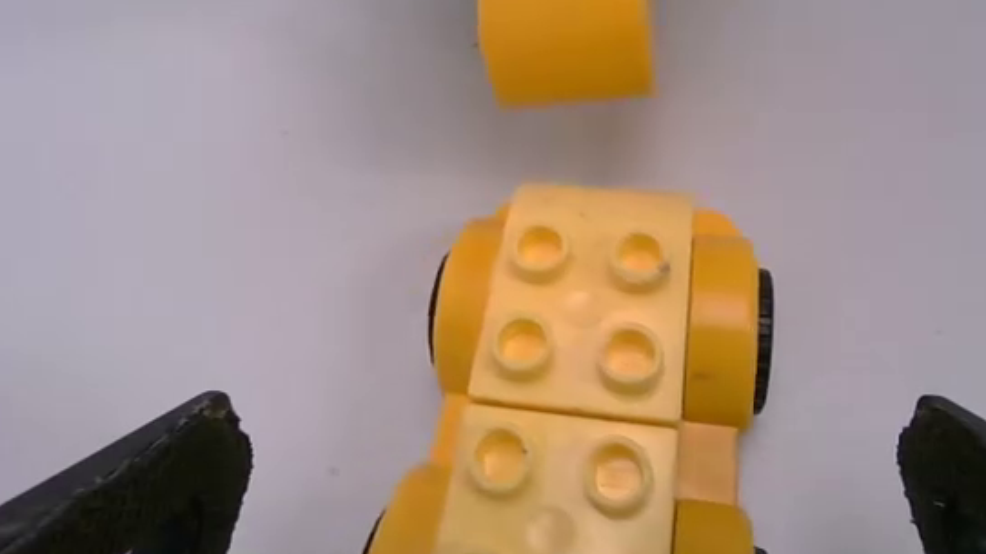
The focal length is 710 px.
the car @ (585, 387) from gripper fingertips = 0.01 m
